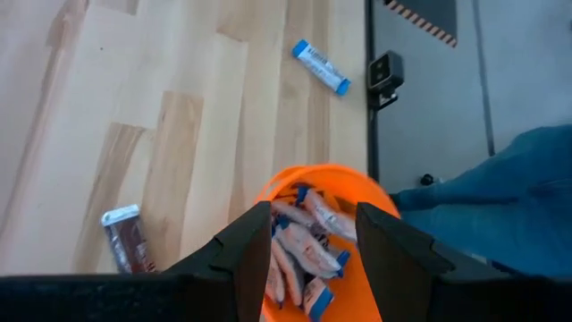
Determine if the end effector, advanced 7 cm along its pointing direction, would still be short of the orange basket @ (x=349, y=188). yes
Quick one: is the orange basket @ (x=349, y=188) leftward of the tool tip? no
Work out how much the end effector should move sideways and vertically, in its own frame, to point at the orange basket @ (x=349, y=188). right by 4.7 cm, then down by 6.1 cm
